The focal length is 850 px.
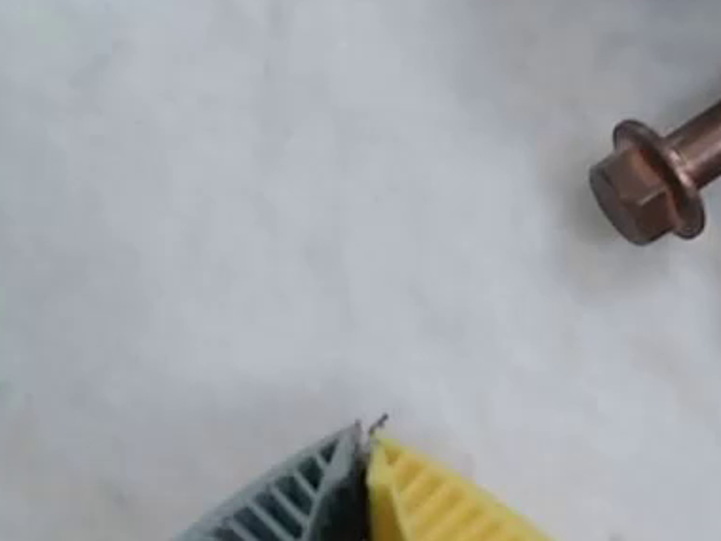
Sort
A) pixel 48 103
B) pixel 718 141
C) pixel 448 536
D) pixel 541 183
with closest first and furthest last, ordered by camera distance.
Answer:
pixel 448 536 < pixel 718 141 < pixel 541 183 < pixel 48 103

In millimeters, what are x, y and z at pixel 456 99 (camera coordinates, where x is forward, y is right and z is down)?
(155, 17, -31)

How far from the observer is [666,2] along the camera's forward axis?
0.15m

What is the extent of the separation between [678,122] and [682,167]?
21mm

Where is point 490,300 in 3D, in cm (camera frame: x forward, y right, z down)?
(14.6, 2.2, 0.5)

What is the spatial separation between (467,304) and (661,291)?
0.03 meters

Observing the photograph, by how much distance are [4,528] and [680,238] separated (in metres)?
0.13

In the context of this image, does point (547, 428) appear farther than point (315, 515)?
Yes

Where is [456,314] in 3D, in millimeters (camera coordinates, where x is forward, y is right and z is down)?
(147, 17, 8)

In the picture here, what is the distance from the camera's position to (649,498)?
132 millimetres

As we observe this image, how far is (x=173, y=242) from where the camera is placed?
16.3 cm

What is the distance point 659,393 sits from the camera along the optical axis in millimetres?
135

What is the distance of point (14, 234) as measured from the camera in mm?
172

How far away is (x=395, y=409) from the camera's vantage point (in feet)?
0.48

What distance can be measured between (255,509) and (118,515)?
0.189ft

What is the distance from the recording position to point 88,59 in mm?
176

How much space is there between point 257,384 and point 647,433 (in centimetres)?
6.7

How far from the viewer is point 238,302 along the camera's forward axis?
157 millimetres

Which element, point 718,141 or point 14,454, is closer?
point 718,141

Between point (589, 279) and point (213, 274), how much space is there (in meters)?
0.07

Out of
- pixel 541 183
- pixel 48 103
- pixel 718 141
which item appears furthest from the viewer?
pixel 48 103

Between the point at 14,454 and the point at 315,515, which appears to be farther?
the point at 14,454

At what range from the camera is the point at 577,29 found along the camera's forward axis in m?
0.15
